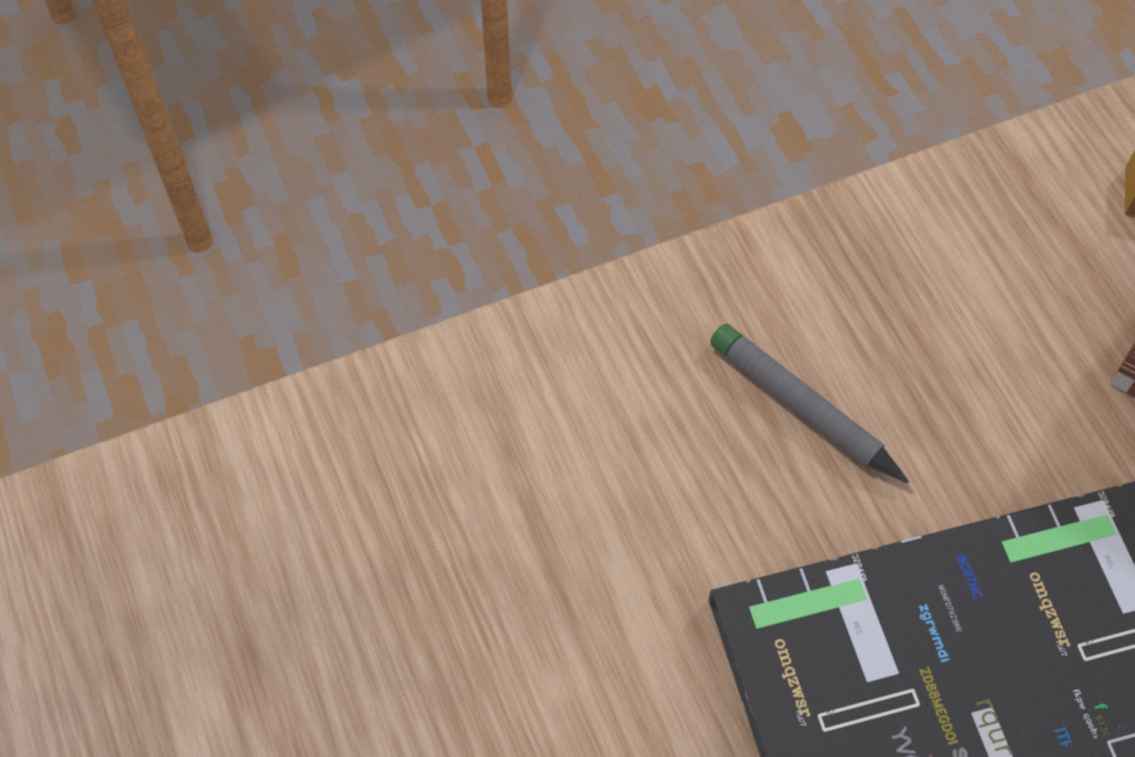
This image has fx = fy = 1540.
How far is the pen at [804, 401] from me, looking through this camera? Reply in plain English. Answer: Around 54.1 centimetres.
How far is pixel [320, 19] from me, looking through this camera? Reply in plain English. Answer: It's 183.9 centimetres away.
the depth at pixel [560, 354]? Reply in plain English. Answer: Around 56.1 centimetres.
Quick one: depth of pixel [370, 667]? Reply in plain English. Answer: Estimated at 50.4 centimetres.
Is pixel [763, 629] more than 33 centimetres from where the picture was taken? Return a boolean. Answer: true
